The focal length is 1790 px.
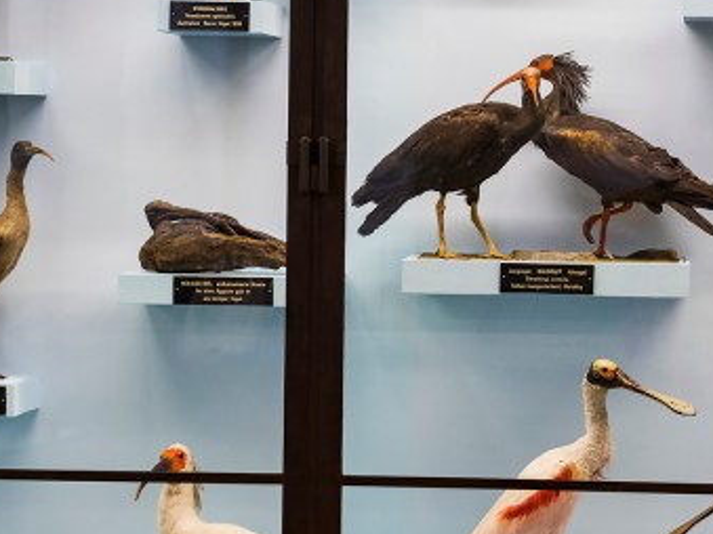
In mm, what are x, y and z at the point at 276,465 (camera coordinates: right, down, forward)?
(-143, 359, 3249)

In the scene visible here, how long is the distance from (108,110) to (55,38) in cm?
16

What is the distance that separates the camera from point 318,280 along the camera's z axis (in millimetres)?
3176

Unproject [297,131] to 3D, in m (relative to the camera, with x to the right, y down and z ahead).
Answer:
(-0.10, -0.24, 3.18)

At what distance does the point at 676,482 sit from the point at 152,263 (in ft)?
3.39

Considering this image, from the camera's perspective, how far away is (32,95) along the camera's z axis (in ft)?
11.0

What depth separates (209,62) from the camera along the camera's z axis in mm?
3291

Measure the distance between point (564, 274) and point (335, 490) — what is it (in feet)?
1.86

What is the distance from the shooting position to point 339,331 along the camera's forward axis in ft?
10.5

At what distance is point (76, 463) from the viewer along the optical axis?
3.35m

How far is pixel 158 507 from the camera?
3.32 m

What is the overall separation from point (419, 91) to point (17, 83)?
2.41ft

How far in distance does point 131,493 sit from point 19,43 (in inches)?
33.5

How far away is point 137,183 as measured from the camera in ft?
10.9

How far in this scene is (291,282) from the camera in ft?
10.5

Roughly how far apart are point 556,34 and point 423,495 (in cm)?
87

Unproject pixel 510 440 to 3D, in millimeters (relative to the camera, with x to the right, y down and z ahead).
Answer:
(280, 317, 3249)

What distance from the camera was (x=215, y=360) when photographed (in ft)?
10.8
